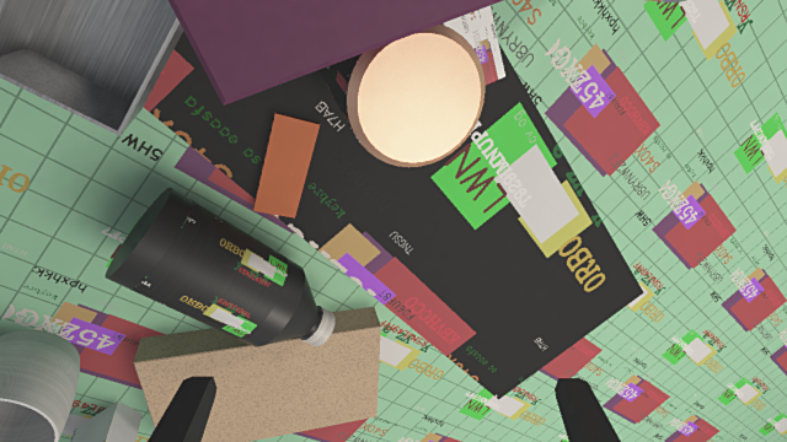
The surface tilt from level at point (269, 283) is 50 deg.
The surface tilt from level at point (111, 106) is 90 deg.
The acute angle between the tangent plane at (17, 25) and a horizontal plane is 90 deg.
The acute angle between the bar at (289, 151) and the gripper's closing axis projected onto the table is 71 deg.
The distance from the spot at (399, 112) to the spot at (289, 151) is 13.9 centimetres.
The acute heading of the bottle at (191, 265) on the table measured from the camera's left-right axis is 45 deg.
